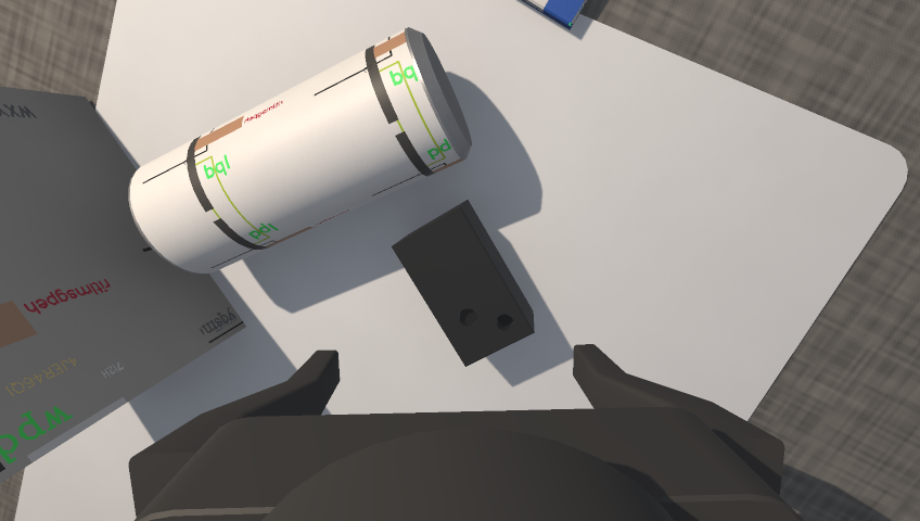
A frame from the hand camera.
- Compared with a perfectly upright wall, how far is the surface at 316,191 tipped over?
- ~54°
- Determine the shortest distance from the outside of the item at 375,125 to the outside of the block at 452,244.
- ~1.6 cm
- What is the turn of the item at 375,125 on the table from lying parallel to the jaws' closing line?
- ~23°
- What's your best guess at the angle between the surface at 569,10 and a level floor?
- ~0°
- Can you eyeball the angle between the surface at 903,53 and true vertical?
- ~90°
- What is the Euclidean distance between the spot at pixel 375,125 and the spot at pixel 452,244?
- ~5.7 cm
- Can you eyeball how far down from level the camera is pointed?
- ~75°
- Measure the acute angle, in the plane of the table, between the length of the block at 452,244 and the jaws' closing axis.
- ~60°
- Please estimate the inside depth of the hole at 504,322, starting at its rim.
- ~0.7 cm
